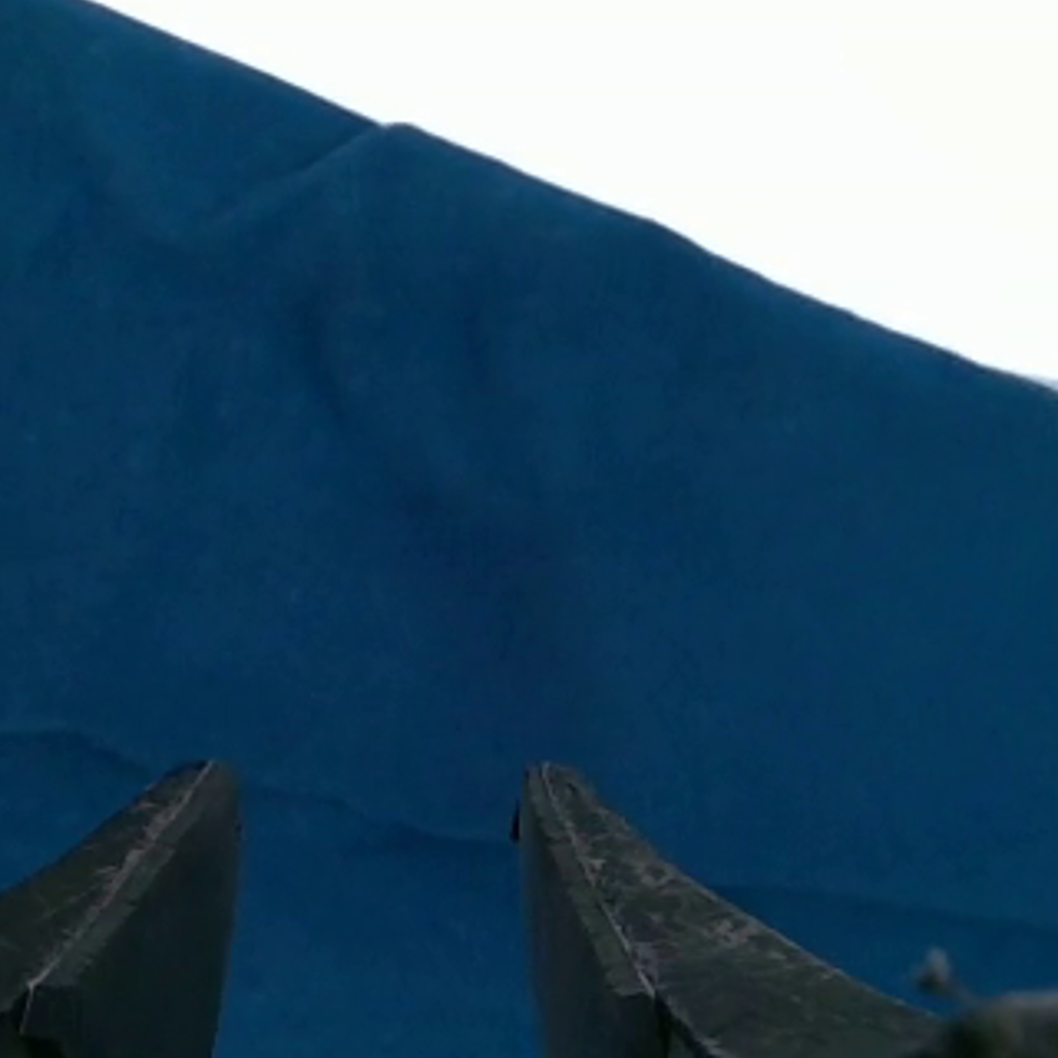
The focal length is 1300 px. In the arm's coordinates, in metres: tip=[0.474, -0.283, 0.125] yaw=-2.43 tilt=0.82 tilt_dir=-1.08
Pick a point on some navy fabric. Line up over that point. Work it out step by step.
Navy fabric: at (163, 411)
Where the gripper would land: (280, 681)
Error right in the image ≈ -0.020 m
Error up in the image ≈ 0.050 m
Image right, in the arm's axes = (cos(yaw), sin(yaw)) = (cos(-2.43), sin(-2.43)) = (-0.757, -0.653)
Image up, in the arm's axes = (-sin(yaw), cos(yaw)) = (0.653, -0.757)
Move = error right · image right + error up · image up = -0.020 · (-0.757, -0.653) + 0.050 · (0.653, -0.757) = (0.048, -0.025) m
Goal = tip + move = (0.474, -0.283) + (0.048, -0.025) = (0.522, -0.308) m
Length of the move = √(0.048² + (-0.025)²) = 0.054 m
Lined up before the move (within 0.02 m)? 0.054 ≥ 0.02, so no
